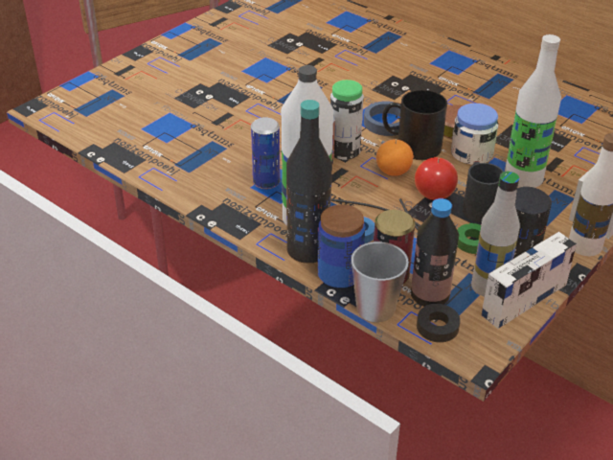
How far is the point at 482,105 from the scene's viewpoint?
1.815 metres

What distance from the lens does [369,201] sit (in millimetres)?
1737

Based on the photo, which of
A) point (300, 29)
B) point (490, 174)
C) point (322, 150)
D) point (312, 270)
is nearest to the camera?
point (322, 150)

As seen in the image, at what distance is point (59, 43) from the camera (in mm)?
3986

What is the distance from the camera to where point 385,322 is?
149.6 cm

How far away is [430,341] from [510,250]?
19.5cm

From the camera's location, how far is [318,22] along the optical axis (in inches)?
89.84

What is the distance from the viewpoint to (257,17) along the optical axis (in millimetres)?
2299

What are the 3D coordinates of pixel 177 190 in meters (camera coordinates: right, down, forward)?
(-0.247, -0.076, 1.759)

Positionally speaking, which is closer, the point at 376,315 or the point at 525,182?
the point at 376,315

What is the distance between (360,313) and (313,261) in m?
0.150

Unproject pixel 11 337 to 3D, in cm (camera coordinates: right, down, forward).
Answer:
(-58.3, 21.3, 181.1)

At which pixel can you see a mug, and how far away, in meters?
[420, 126], 1.788 meters

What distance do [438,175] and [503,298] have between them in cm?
33.1

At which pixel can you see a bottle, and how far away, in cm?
(497,233), 145.2 cm

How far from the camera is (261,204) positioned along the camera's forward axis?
5.668 ft

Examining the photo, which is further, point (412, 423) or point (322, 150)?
point (412, 423)

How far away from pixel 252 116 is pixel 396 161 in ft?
1.206

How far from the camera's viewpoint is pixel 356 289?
146.8 cm
